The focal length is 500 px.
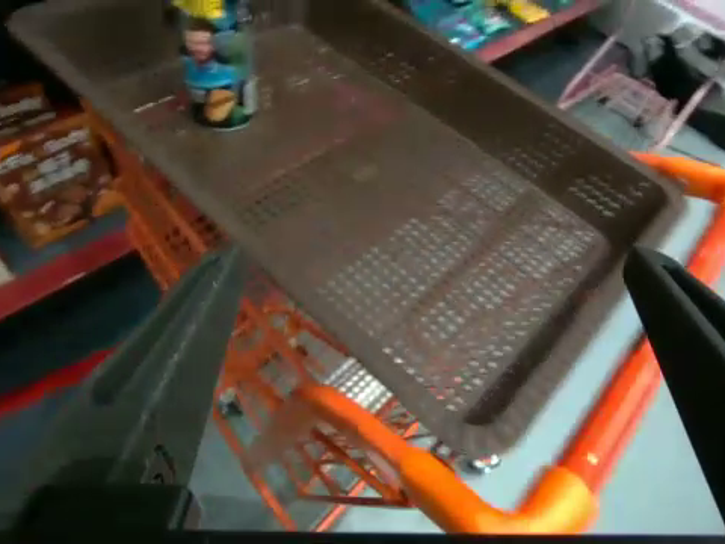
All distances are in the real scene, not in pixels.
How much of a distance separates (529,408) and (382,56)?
1.445 ft

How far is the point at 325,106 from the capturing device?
53.2cm

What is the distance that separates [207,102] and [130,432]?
0.437m

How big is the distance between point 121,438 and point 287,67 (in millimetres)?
547

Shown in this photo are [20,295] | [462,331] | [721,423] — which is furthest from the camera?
[20,295]

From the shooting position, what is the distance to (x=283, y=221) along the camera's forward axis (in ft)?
1.470

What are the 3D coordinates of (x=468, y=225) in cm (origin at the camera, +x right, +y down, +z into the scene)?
(10.5, -4.6, 47.9)

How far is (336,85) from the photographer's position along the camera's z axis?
1.812 ft

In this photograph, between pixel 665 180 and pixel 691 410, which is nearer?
pixel 691 410

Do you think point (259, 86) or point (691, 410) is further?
point (259, 86)

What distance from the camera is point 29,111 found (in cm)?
61.2

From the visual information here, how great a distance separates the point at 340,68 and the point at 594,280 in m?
0.362

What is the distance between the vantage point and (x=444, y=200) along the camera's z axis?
1.611 ft

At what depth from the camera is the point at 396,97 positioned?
0.558 m

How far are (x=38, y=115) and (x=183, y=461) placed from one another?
659 mm

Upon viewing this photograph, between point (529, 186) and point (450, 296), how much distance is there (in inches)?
6.88

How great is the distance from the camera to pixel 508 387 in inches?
14.76

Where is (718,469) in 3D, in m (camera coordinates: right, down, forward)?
(0.064, 0.035, 0.083)

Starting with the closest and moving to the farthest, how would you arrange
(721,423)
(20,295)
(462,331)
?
(721,423) → (462,331) → (20,295)

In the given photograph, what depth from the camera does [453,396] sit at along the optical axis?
1.245 ft

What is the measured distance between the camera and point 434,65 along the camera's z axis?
0.530 m

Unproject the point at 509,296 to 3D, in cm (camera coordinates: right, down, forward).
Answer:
(13.5, 2.3, 44.2)
